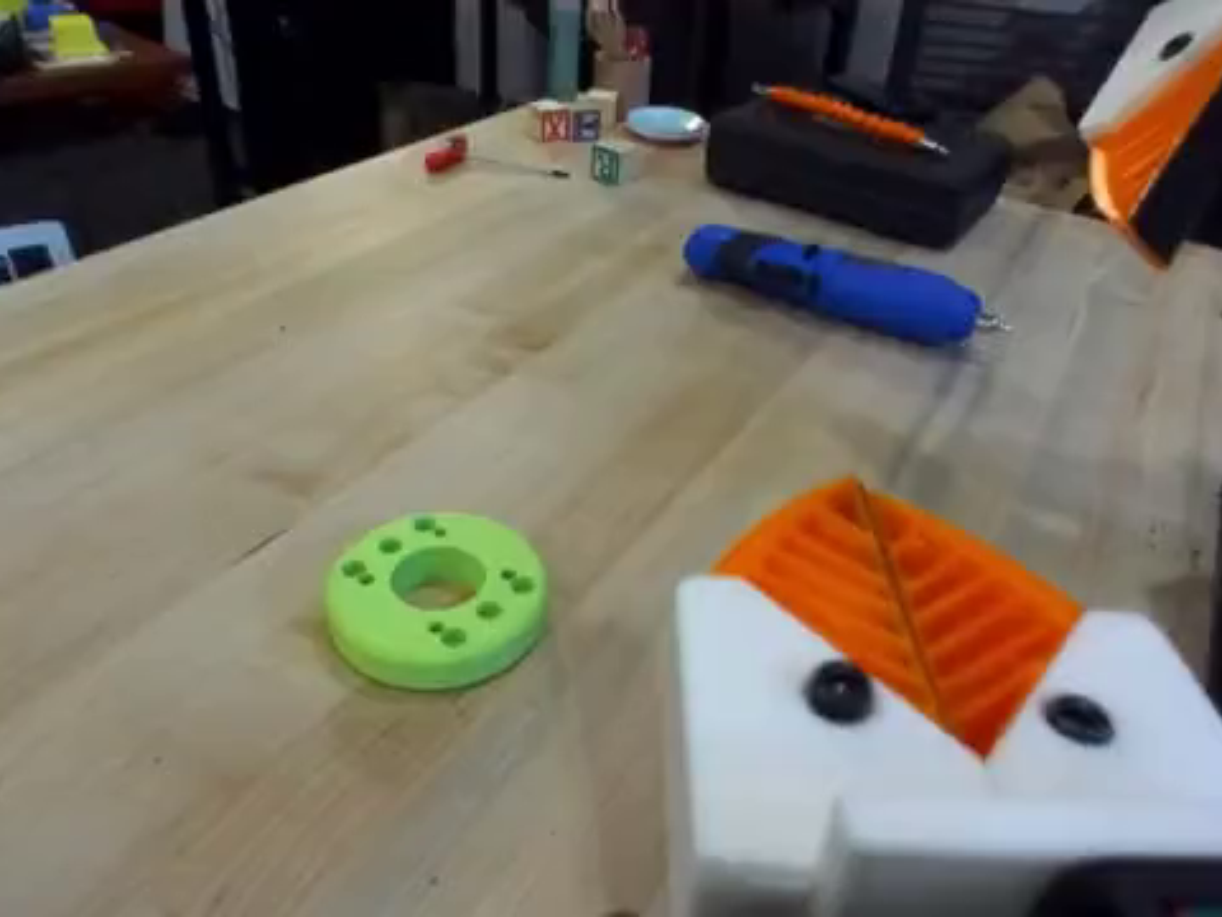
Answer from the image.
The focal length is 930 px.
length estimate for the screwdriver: 0.208 m
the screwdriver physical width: 0.046 m
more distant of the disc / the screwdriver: the screwdriver
